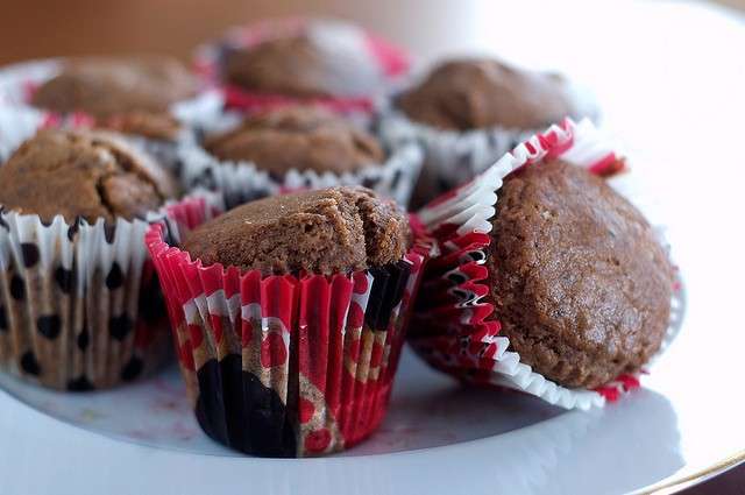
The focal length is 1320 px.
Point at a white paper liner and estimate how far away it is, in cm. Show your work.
Position in the image: (477, 217)
Opposite edges: (519, 145), (547, 401)
Size in the image = √((547 − 519)² + (401 − 145)²) = 258 px
Real size ≈ 6.3 cm
Depth = focal length × real size ÷ size in the image = 1320 × 6.3 ÷ 258 = 32.2 cm
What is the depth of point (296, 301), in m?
0.297
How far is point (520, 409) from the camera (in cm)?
33.8
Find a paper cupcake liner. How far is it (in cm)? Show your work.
Position in the image: (466, 277)
Opposite edges: (480, 382), (531, 138)
Size in the image = √((531 − 480)² + (382 − 138)²) = 249 px
Real size ≈ 6.1 cm
Depth = focal length × real size ÷ size in the image = 1320 × 6.1 ÷ 249 = 32.3 cm
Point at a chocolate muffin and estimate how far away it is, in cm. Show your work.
Position in the image: (577, 275)
Opposite edges: (533, 165), (615, 377)
Size in the image = √((615 − 533)² + (377 − 165)²) = 227 px
Real size ≈ 5.4 cm
Depth = focal length × real size ÷ size in the image = 1320 × 5.4 ÷ 227 = 31.4 cm
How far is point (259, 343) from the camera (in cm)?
30.7
